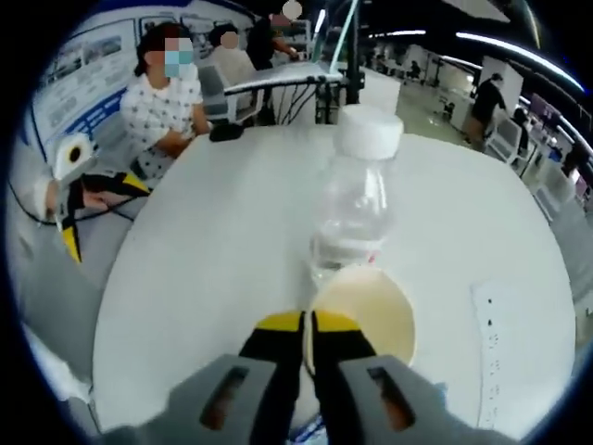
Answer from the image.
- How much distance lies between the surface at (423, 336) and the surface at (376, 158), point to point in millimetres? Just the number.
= 197
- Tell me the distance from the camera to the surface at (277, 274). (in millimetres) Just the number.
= 213
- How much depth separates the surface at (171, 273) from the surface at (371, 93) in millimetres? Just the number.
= 1210
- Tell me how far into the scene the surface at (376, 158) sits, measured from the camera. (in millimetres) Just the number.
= 80
